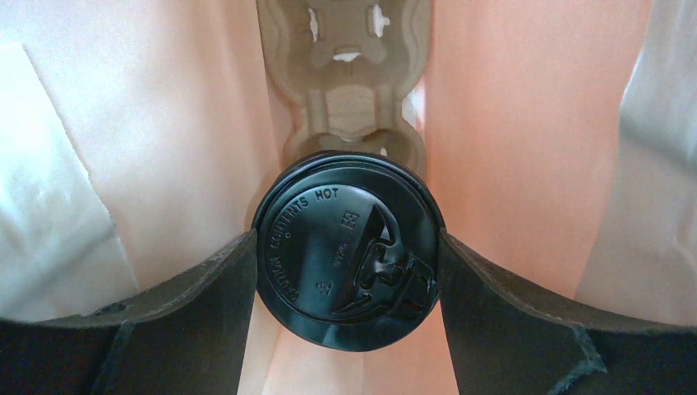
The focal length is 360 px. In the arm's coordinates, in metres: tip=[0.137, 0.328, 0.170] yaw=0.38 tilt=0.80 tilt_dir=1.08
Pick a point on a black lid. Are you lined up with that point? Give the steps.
Black lid: at (349, 218)
Spot straight below the gripper: (347, 237)
Offset right in the image ≈ -0.006 m
Offset up in the image ≈ 0.013 m
Image right, in the arm's axes = (cos(yaw), sin(yaw)) = (cos(0.38), sin(0.38)) = (0.929, 0.371)
Image up, in the arm's axes = (-sin(yaw), cos(yaw)) = (-0.371, 0.929)
Move = offset right × image right + offset up × image up = -0.006 × (0.929, 0.371) + 0.013 × (-0.371, 0.929) = (-0.010, 0.010) m
New position = tip + move = (0.137, 0.328) + (-0.010, 0.010) = (0.127, 0.338) m
Length of the move = √((-0.010)² + 0.010²) = 0.014 m
Lined up (within 0.02 m)? 0.014 < 0.02, so yes
